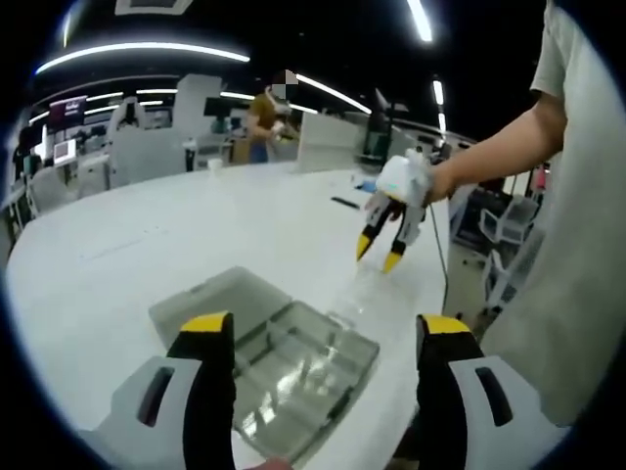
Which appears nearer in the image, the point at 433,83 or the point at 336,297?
the point at 336,297

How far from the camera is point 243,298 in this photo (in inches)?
10.59

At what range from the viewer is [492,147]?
235 millimetres

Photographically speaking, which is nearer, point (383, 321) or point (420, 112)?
point (383, 321)

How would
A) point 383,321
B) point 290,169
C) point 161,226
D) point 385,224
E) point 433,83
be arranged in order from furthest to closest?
point 433,83
point 290,169
point 385,224
point 161,226
point 383,321

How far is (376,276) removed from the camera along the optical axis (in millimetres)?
387

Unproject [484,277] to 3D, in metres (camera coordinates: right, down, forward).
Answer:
(1.154, 0.357, 1.110)

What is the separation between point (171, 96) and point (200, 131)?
3.835ft

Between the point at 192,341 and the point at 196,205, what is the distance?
23.57 inches

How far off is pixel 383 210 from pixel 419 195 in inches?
3.29

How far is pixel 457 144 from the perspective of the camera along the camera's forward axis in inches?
168.13

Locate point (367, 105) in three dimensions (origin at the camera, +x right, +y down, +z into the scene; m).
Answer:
(1.141, -3.065, 4.517)

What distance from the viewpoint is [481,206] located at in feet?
7.150

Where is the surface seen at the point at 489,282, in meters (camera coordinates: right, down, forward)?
(1.058, 0.349, 0.962)

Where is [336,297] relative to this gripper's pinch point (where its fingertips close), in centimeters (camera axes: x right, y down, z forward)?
(2.7, 6.2, 19.7)

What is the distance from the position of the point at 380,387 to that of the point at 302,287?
7.89 inches

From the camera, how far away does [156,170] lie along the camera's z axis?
87.8cm

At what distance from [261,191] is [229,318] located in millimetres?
712

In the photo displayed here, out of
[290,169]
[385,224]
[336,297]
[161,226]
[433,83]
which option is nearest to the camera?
[336,297]

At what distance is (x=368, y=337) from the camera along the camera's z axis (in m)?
0.254

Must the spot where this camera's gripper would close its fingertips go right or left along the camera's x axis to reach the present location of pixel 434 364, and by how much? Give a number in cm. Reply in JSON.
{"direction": "right", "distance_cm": 4.8}

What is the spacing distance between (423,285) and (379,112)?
207.0 centimetres

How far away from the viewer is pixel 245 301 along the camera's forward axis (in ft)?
0.868

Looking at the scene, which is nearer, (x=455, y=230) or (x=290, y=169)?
(x=290, y=169)

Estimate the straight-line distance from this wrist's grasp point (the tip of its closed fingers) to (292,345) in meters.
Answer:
0.137

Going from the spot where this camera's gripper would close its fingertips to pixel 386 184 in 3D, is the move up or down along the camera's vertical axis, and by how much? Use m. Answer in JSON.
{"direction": "up", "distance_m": 0.110}

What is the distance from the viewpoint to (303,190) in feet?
2.798
